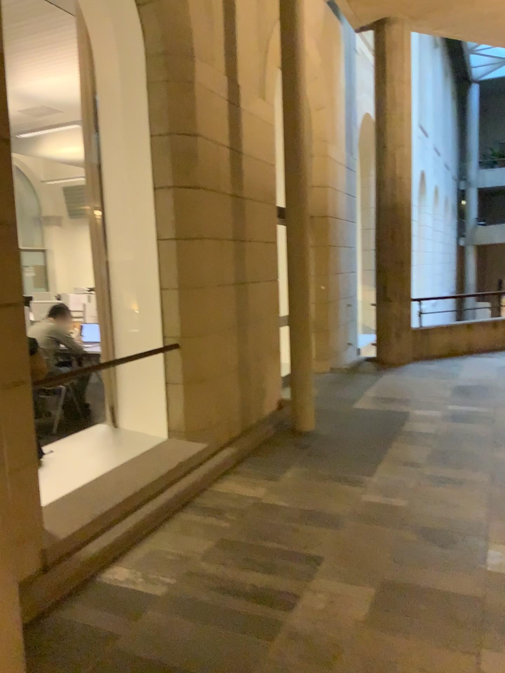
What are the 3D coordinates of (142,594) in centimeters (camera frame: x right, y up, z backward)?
(-51, -123, -258)

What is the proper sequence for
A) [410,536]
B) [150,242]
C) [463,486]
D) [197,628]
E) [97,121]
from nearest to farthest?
1. [197,628]
2. [410,536]
3. [463,486]
4. [150,242]
5. [97,121]

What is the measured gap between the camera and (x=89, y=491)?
3508mm

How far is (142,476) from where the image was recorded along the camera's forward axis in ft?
12.3

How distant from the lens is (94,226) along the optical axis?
4844 millimetres

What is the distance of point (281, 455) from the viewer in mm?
4359

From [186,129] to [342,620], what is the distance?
3.50 meters

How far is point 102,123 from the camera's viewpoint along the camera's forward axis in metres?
4.66

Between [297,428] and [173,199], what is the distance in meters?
2.17

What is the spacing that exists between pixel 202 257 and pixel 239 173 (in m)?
1.02

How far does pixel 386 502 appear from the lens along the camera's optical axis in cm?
346

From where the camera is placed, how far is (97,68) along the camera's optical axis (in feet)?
15.1

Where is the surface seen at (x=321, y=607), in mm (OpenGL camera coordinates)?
(303, -1214, -2436)

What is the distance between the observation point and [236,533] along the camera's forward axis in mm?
3145

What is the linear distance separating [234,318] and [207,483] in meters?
1.62

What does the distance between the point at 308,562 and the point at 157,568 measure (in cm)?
75

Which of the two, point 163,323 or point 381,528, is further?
point 163,323

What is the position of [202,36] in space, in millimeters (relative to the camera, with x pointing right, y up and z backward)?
(-383, 2290, -4375)

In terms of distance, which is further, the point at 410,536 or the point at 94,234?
the point at 94,234

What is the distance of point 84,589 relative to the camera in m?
2.65

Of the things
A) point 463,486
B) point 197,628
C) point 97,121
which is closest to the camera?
point 197,628

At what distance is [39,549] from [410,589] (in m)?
1.80
